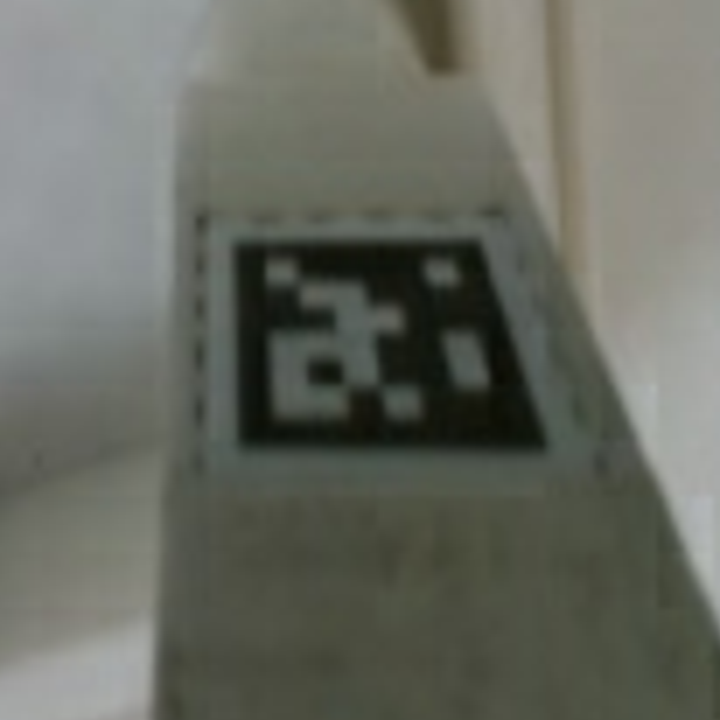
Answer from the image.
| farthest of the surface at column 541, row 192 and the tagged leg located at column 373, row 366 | The surface at column 541, row 192. |
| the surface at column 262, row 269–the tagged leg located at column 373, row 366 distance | 1.2 cm. |
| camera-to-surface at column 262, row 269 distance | 8.7 cm. |
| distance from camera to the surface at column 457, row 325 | 8.3 cm. |
